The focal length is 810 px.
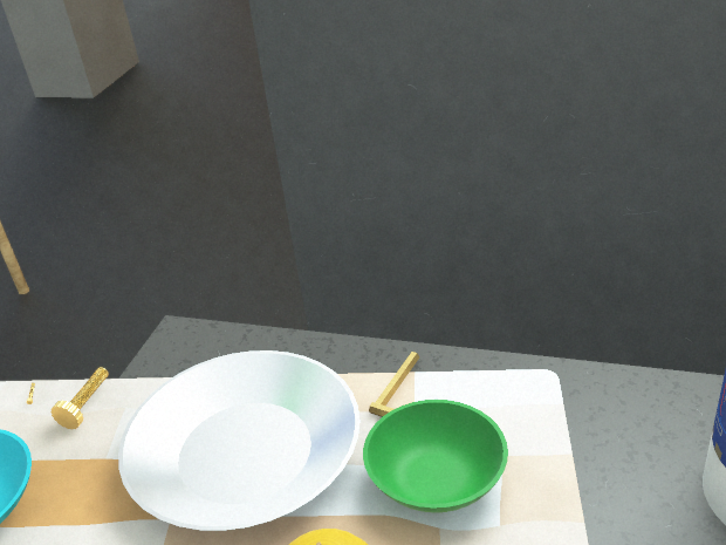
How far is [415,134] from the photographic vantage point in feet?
2.895

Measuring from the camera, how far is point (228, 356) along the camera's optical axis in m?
0.612

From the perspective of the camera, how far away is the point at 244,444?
0.563 meters

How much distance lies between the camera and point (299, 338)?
661mm

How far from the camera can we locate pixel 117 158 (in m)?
2.768

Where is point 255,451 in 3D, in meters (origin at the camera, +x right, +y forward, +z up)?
(-0.074, 0.556, -0.124)

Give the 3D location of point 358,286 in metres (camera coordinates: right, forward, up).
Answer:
(-0.006, 1.028, -0.018)

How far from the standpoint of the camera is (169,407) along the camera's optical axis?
58.4cm

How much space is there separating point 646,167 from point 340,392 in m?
0.442

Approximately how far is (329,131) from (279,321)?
106.2cm

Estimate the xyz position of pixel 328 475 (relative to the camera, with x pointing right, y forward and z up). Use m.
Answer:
(-0.022, 0.510, -0.129)

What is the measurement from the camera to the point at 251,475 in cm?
53.9

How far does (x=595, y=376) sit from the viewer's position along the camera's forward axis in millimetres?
591

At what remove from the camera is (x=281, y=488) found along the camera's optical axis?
1.731 ft
